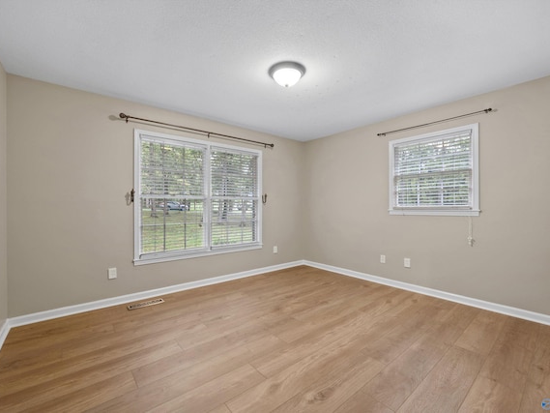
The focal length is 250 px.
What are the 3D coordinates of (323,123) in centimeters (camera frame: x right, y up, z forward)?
(76, 132, 402)

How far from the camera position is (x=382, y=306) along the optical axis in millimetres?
3003

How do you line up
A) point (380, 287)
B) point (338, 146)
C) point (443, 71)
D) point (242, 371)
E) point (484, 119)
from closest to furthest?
point (242, 371)
point (443, 71)
point (484, 119)
point (380, 287)
point (338, 146)

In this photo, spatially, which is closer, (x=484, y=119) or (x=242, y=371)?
(x=242, y=371)

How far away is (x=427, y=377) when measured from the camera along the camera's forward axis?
69.7 inches

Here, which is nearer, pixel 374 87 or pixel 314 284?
pixel 374 87

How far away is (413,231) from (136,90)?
12.9 ft

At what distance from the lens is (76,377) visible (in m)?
1.72

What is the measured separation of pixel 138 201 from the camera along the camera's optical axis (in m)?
3.16

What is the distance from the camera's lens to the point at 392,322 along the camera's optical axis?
260 cm

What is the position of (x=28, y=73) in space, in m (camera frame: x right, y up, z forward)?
(-2.41, 1.30, 2.43)

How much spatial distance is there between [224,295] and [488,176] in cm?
348

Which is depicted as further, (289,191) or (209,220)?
(289,191)

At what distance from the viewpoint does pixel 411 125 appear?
3.58 metres

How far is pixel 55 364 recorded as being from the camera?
73.3 inches

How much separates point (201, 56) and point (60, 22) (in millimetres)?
999

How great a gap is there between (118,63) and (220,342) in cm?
269

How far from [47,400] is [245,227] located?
3033 millimetres

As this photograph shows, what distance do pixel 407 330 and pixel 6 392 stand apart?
3083 mm

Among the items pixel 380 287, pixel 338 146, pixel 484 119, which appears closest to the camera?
pixel 484 119

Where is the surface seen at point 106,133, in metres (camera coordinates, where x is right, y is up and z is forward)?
(-1.99, 0.86, 2.95)

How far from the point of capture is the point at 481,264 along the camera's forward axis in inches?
117

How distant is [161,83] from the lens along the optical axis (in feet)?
8.86
